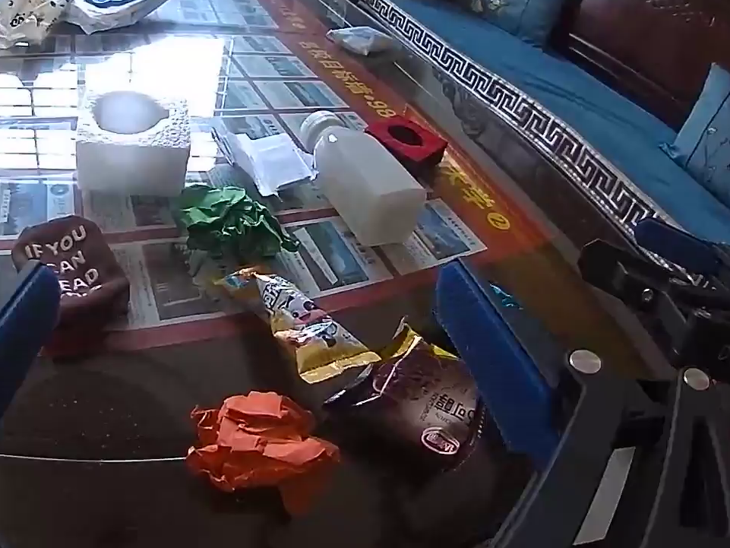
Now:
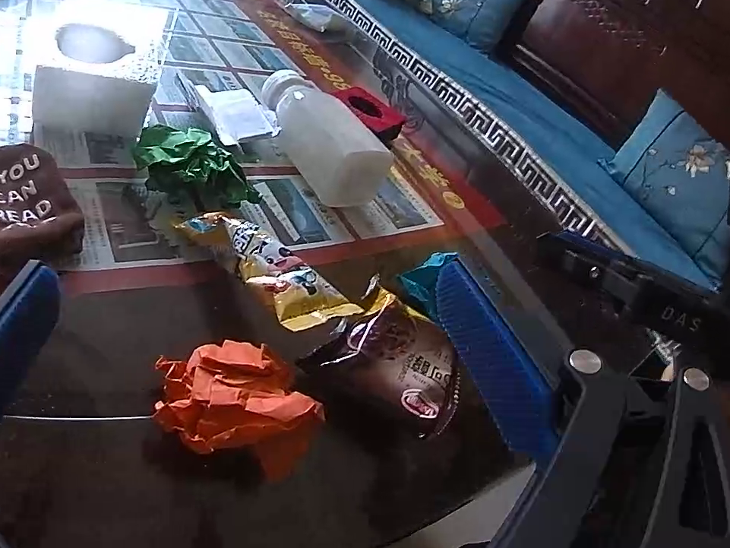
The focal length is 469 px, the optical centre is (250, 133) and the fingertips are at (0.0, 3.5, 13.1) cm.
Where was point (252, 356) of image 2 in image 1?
[272, 406]
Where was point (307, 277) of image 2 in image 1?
[328, 329]
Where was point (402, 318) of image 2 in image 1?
[427, 359]
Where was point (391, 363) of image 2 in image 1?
[414, 403]
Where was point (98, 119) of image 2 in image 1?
[140, 185]
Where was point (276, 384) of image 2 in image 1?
[293, 430]
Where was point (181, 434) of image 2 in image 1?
[209, 476]
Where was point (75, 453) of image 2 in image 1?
[128, 492]
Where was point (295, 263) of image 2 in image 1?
[319, 316]
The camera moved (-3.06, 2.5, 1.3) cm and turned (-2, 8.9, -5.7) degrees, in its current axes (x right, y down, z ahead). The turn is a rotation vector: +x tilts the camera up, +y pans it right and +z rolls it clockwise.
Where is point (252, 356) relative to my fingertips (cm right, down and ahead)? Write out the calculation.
Same point in image 1: (272, 406)
Lens distortion: large, but it mostly cancels out here
With the camera's turn undone = (272, 406) rotated by (2, -8.9, 5.7) degrees = (173, 384)
Shift in x = 173 - 252 = -79 px
Pixels from centre = 173 - 250 = -77 px
Depth = (focal length · move right - pixels from centre · move ahead) / shift = (469 · (-3.06) - (-77) · 1.3) / (-79) = (-1435.14 - (-100.1)) / (-79) = -1335.04 / (-79) = 16.9 cm
Right of the camera ≈ 0.1 cm
Down from the camera ≈ 8.7 cm
From the fingertips = (right, down, depth) - fingertips = (0.1, 8.7, 16.9) - (0.0, 3.5, 13.1) = (0.1, 5.2, 3.8) cm
Between the fingers? no
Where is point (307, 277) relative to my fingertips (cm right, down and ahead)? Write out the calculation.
Same point in image 1: (328, 329)
Lens distortion: large, but it mostly cancels out here
With the camera's turn undone = (328, 329) rotated by (2, -8.9, 5.7) degrees = (236, 311)
Shift in x = 236 - 307 = -71 px
Pixels from centre = 236 - 250 = -14 px
Depth = (focal length · move right - pixels from centre · move ahead) / shift = (469 · (-3.06) - (-14) · 1.3) / (-71) = (-1435.14 - (-18.2)) / (-71) = -1416.94 / (-71) = 20.0 cm
Right of the camera ≈ 2.5 cm
Down from the camera ≈ 6.4 cm
From the fingertips = (right, down, depth) - fingertips = (2.5, 6.4, 20.0) - (0.0, 3.5, 13.1) = (2.5, 2.9, 6.9) cm
Between the fingers? no
